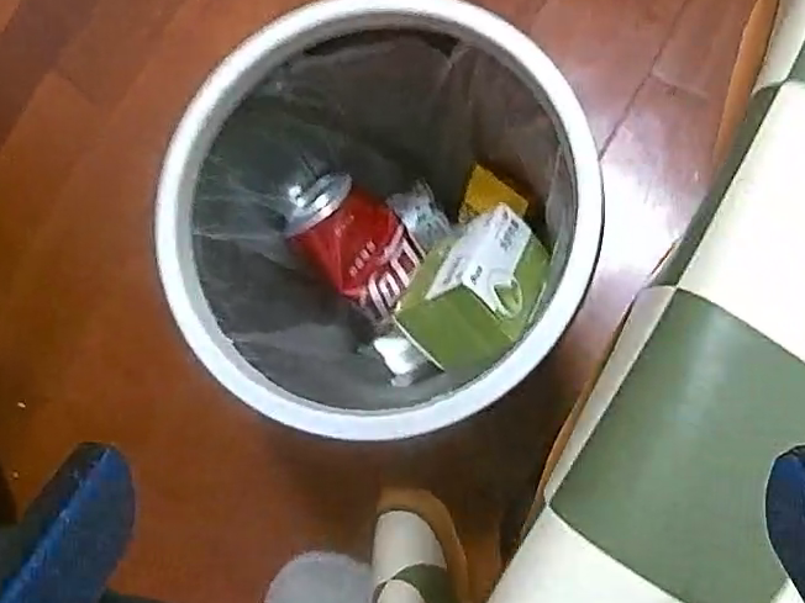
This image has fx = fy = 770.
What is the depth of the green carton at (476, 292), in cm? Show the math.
Real size ≈ 11.0 cm
Edges: (422, 350), (534, 232)
Apparent size = √((534 - 422)² + (350 - 232)²) = 163 px
Distance = focal length · real size / apparent size = 770 · 11.0 / 163 = 52.0 cm
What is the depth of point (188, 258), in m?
0.42
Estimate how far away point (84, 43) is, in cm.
80.9
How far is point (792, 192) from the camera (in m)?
0.21
